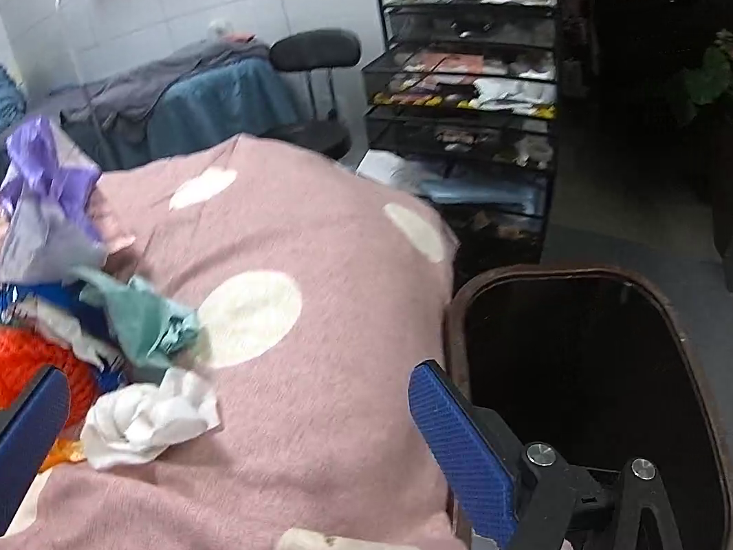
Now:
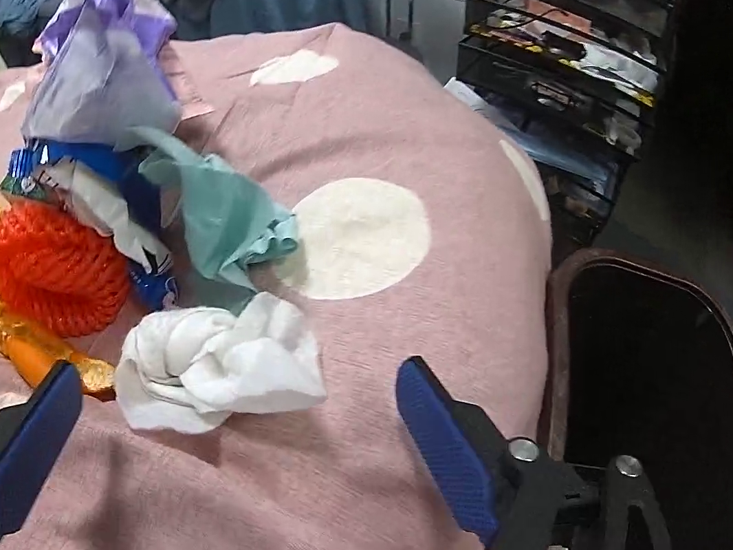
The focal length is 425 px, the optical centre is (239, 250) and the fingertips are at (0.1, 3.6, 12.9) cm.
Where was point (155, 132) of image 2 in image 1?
[86, 270]
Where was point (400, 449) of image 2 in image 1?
[277, 456]
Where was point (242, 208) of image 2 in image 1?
[152, 314]
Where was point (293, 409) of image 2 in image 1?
[193, 436]
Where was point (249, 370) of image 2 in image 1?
[164, 417]
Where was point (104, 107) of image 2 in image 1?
[48, 258]
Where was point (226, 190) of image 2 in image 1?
[139, 303]
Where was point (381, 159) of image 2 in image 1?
[265, 253]
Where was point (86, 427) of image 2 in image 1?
[66, 474]
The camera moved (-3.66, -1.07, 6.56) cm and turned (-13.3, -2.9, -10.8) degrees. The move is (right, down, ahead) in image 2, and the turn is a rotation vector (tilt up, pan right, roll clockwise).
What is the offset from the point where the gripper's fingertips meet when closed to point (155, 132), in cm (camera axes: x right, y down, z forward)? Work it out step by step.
Same point in image 1: (86, 270)
Lens distortion: too large to triangulate
Depth by eye: about 15.6 cm
Right of the camera: about -3.2 cm
Down from the camera: about -4.5 cm
Offset = (right, down, depth) - fingertips = (-3.2, -4.5, 15.6) - (0.1, 3.6, 12.9) = (-3.3, -8.1, 2.7) cm
Between the fingers? no
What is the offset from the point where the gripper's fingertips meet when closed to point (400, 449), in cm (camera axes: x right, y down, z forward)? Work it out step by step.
Same point in image 1: (277, 456)
Lens distortion: too large to triangulate
Depth by eye: about 11.0 cm
Right of the camera: about 4.8 cm
Down from the camera: about 5.9 cm
Offset = (right, down, depth) - fingertips = (4.8, 5.9, 11.0) - (0.1, 3.6, 12.9) = (4.7, 2.3, -1.9) cm
Between the fingers? maybe
